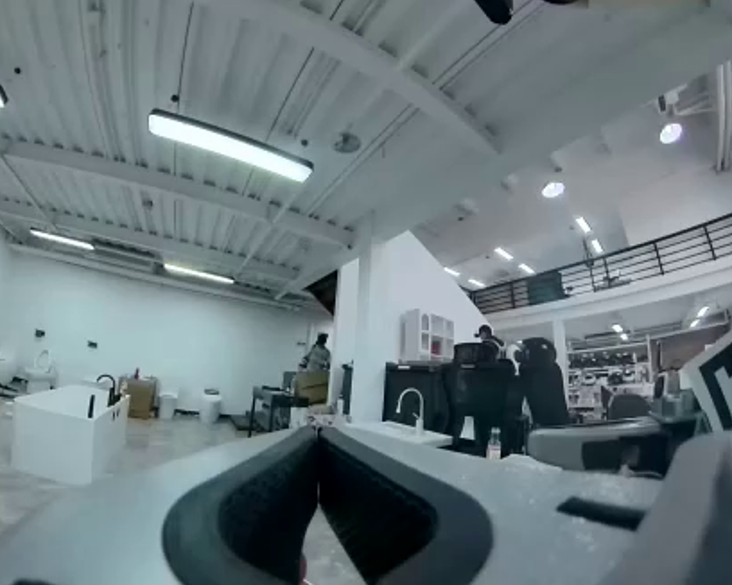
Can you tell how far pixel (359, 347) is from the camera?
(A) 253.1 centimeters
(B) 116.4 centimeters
A
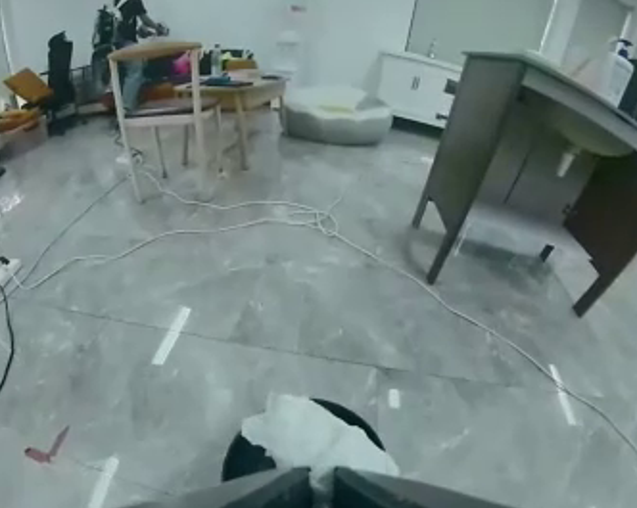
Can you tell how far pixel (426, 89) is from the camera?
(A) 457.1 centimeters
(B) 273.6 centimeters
B
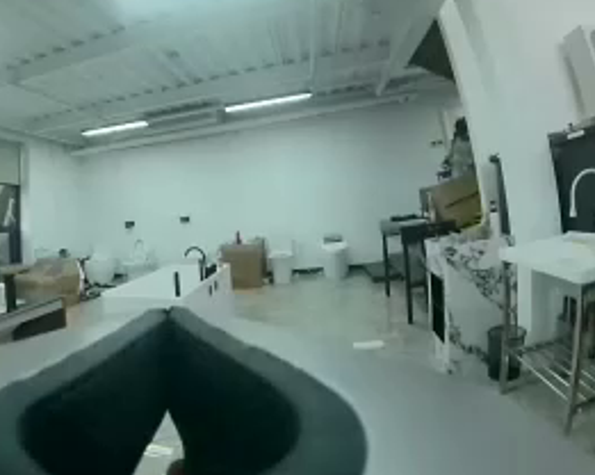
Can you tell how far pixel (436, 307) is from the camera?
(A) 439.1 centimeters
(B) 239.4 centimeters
B
